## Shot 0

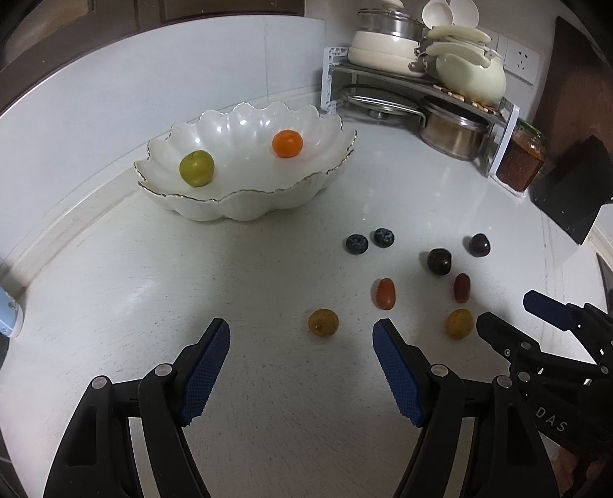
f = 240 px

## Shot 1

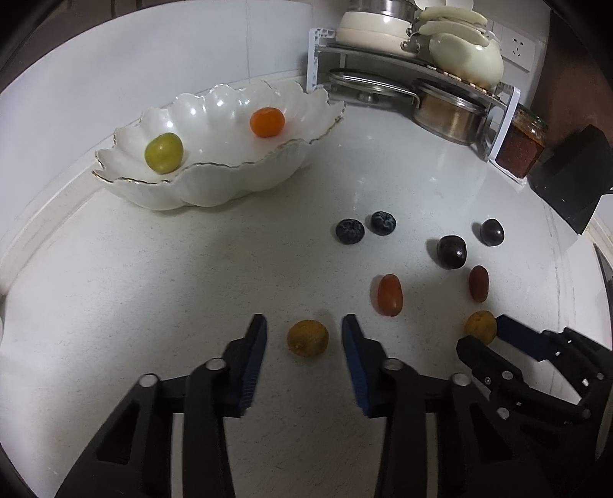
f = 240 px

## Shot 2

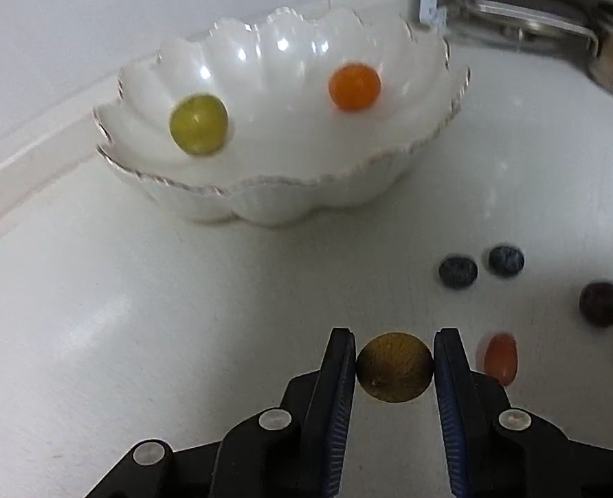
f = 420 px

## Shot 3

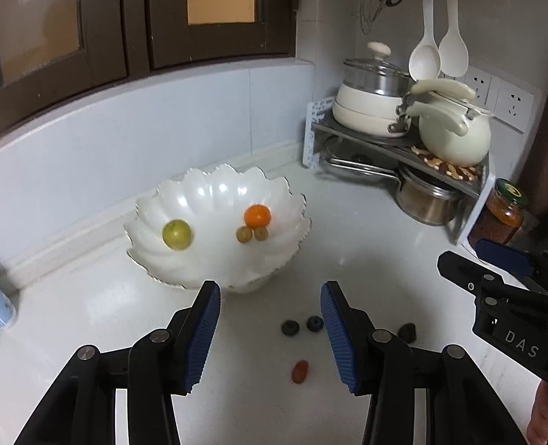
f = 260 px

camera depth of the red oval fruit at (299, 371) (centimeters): 26
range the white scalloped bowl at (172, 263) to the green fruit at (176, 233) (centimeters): 5
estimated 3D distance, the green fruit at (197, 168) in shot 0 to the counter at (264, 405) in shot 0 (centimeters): 27
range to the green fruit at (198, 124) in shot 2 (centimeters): 31
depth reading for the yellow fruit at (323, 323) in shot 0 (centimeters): 18
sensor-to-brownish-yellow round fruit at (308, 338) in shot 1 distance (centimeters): 12
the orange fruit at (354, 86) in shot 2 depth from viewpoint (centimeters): 34
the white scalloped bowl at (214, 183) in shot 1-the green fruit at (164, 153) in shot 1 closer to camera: white scalloped bowl
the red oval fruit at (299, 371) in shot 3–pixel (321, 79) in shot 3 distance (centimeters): 62
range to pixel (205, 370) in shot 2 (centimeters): 22
